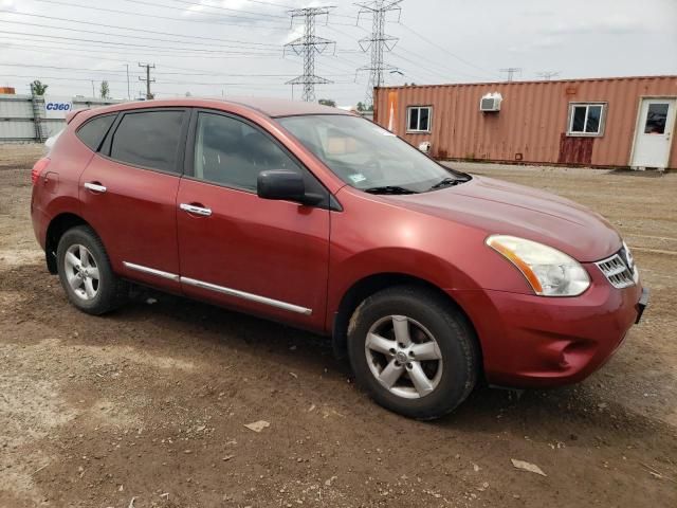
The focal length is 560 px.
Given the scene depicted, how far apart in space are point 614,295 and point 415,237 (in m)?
1.00

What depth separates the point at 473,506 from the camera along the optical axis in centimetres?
238

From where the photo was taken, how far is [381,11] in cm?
4734

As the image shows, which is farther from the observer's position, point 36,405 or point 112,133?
point 112,133

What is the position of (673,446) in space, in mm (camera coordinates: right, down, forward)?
(1704, 977, 2832)

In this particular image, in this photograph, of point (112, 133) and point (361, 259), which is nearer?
point (361, 259)

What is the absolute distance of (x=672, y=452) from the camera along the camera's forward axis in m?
2.78

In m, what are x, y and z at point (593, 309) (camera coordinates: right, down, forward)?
(1.20, 0.26, 2.61)

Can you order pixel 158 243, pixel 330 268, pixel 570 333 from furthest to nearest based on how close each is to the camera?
pixel 158 243
pixel 330 268
pixel 570 333

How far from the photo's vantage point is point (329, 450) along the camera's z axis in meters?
2.76

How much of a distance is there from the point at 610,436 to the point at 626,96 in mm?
17782

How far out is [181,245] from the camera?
145 inches

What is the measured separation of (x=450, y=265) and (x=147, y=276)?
2.30 meters

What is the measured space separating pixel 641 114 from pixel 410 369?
59.5 feet

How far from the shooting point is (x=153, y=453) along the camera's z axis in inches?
107

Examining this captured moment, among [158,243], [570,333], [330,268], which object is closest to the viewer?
[570,333]

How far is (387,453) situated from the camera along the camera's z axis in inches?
108

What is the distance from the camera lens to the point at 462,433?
9.58 feet

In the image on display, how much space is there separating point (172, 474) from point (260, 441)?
0.46 m

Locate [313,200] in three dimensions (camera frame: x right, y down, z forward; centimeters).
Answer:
(-14, -30, 312)

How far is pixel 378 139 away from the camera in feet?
13.1

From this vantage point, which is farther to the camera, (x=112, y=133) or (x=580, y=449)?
(x=112, y=133)

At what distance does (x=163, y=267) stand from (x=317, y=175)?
140 cm
